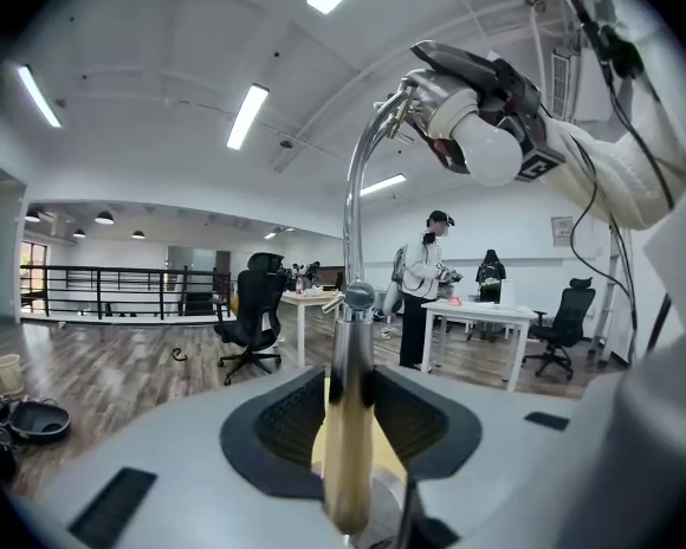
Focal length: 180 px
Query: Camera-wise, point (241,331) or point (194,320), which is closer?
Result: Point (241,331)
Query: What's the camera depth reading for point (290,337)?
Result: 8.9 ft
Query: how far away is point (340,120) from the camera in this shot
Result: 7.9 ft
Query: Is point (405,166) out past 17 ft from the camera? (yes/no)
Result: No
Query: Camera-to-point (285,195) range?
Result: 12.8 ft
